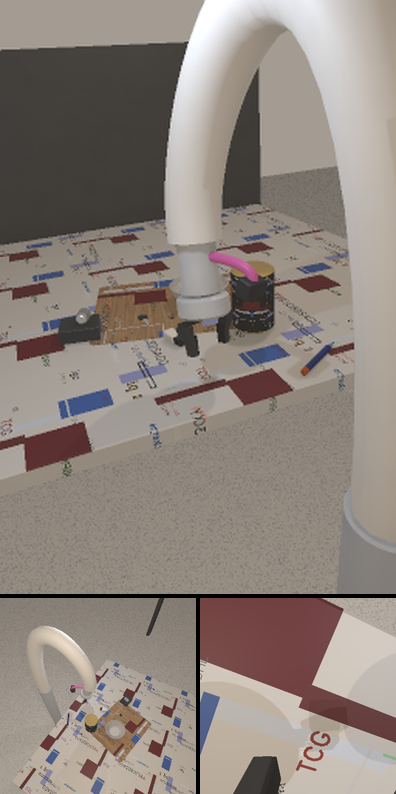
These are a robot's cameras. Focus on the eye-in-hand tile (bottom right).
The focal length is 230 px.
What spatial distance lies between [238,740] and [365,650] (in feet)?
0.337

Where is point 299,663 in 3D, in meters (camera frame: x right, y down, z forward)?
(0.001, -0.020, 0.149)

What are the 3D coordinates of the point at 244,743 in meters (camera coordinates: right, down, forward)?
(-0.035, 0.032, 0.166)

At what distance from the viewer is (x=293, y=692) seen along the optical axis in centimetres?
15.5

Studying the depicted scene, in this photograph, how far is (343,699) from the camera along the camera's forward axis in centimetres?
15.6

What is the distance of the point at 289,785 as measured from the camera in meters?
0.176

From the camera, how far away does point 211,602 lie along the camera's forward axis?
0.141 metres

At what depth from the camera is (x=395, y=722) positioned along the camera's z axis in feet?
0.524

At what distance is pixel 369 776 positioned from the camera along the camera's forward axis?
6.82 inches

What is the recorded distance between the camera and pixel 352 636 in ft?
0.470

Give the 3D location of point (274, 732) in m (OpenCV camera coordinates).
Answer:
(-0.015, 0.024, 0.164)

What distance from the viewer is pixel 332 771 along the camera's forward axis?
0.172 m

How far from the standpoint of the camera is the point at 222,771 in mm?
173
